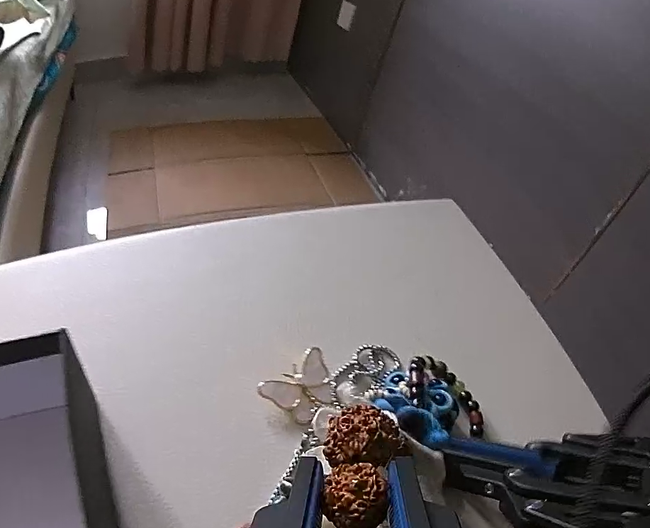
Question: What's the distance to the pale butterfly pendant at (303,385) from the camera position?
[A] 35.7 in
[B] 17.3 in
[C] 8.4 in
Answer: C

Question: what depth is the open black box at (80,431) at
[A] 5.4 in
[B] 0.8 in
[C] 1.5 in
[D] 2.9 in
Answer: A

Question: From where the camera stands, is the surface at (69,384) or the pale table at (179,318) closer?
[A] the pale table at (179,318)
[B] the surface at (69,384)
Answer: B

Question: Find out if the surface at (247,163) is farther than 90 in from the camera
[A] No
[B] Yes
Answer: A

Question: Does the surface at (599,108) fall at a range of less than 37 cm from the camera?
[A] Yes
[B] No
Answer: B

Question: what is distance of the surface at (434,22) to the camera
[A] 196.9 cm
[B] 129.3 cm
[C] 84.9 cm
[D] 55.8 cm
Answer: C

